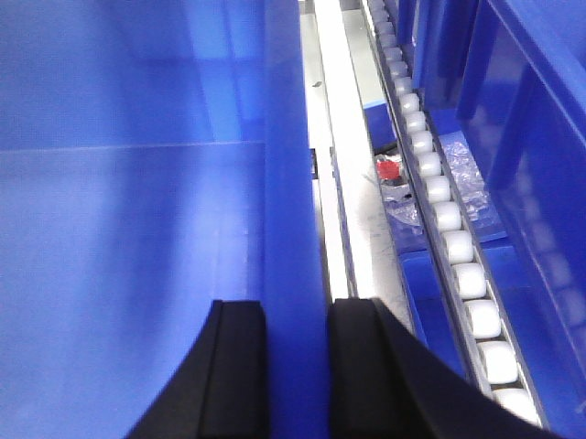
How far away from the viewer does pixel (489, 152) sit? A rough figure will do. 41 cm
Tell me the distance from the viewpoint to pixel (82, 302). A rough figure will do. 27 cm
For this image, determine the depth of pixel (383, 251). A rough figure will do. 38 cm
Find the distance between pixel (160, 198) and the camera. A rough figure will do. 32 cm
